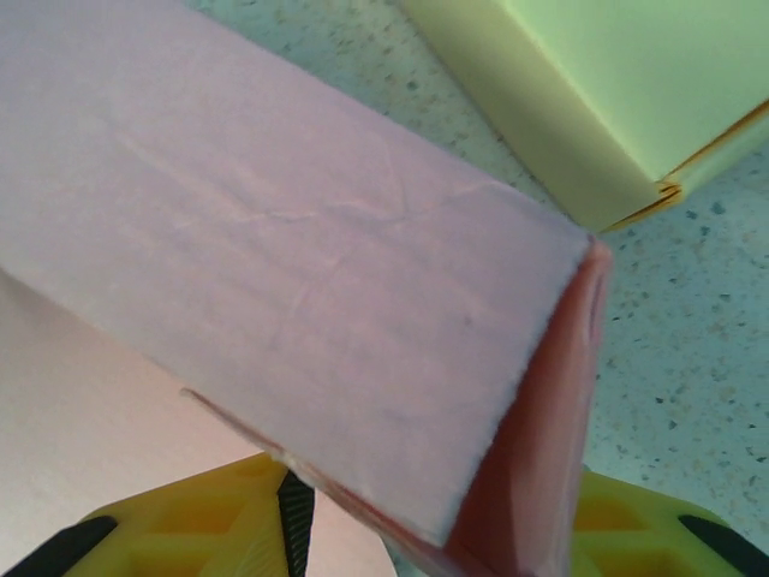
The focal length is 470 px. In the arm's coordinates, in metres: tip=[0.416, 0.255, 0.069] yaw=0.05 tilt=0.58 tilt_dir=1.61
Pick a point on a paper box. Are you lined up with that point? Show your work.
Paper box: pixel (626, 102)
Spot straight below the gripper: (391, 423)
Gap right in the image ≈ 0.058 m
Gap up in the image ≈ 0.083 m
Image right, in the arm's axes = (cos(yaw), sin(yaw)) = (cos(0.05), sin(0.05)) = (0.999, 0.050)
Image up, in the arm's axes = (-sin(yaw), cos(yaw)) = (-0.050, 0.999)
Move = gap right * image right + gap up * image up = 0.058 * (0.999, 0.050) + 0.083 * (-0.050, 0.999) = (0.054, 0.086) m
Target = tip + move = (0.416, 0.255) + (0.054, 0.086) = (0.470, 0.341) m
Length of the move = sqrt(0.054^2 + 0.086^2) = 0.102 m
Lined up (within 0.02 m)? 0.102 >= 0.02, so no
